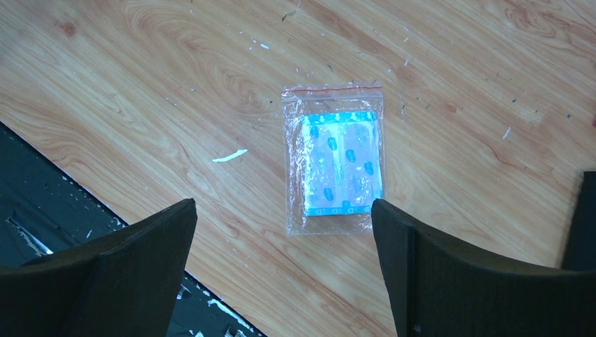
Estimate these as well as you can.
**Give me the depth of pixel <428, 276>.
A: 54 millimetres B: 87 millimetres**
B

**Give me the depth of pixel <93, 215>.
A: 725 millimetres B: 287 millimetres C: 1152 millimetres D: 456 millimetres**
B

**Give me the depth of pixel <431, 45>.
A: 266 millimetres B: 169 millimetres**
A

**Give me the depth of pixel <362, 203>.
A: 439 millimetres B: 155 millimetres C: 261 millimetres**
C

